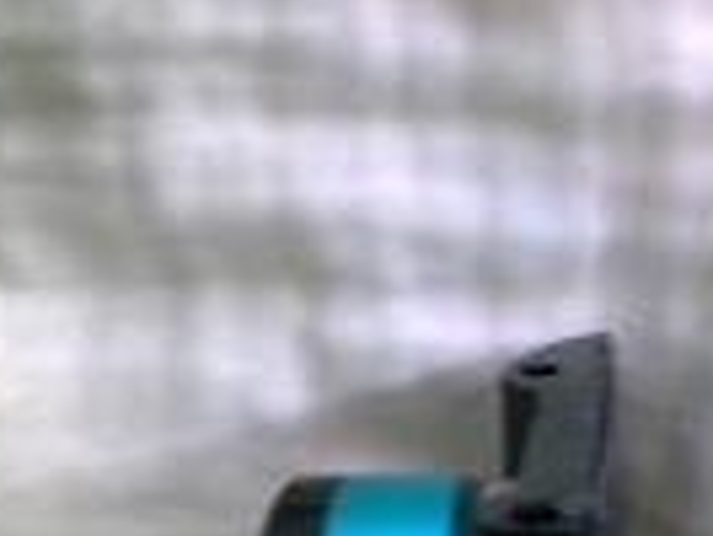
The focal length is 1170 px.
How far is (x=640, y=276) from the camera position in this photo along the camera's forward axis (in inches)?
4.33

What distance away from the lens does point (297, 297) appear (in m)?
0.105

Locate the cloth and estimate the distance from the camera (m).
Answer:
[404,142], 0.128 m

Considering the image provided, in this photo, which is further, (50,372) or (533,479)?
(50,372)

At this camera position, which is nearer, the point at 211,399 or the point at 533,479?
the point at 533,479

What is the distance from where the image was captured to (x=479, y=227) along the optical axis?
114 millimetres

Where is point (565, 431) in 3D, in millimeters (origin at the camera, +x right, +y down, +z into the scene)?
(15, 12, 83)

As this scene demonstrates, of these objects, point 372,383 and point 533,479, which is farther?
point 372,383

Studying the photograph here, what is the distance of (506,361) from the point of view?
107 millimetres

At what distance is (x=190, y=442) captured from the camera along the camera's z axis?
0.102 meters

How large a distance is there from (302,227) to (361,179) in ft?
0.044

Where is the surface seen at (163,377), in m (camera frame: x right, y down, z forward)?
(-0.016, 0.009, 0.104)

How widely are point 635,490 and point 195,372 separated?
0.041m

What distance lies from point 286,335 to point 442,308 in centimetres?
1.4

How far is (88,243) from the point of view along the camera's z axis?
0.106 m

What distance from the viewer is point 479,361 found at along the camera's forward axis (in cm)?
10.7

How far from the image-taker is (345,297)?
10.6 cm

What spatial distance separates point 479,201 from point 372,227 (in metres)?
0.016
